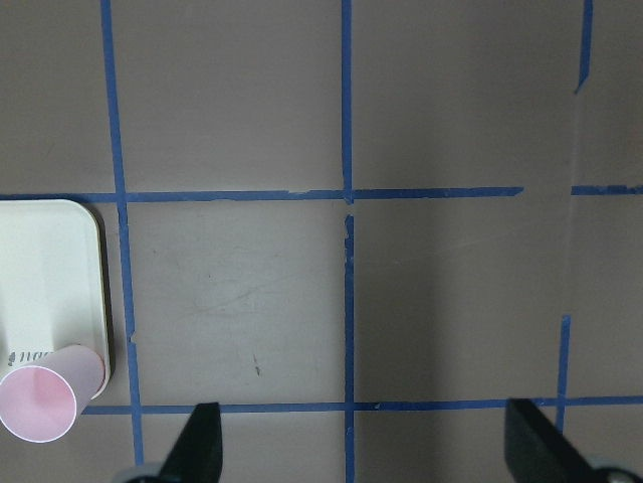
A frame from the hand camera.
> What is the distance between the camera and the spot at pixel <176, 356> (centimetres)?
approximately 52.1 centimetres
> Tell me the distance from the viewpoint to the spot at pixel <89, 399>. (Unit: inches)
approximately 18.9 inches
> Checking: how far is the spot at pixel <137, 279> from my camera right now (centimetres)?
approximately 50.5 centimetres
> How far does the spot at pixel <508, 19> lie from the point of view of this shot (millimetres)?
approximately 465 millimetres
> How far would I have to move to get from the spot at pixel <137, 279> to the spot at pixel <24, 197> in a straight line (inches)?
approximately 5.6 inches
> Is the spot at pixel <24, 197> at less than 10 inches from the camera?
nope
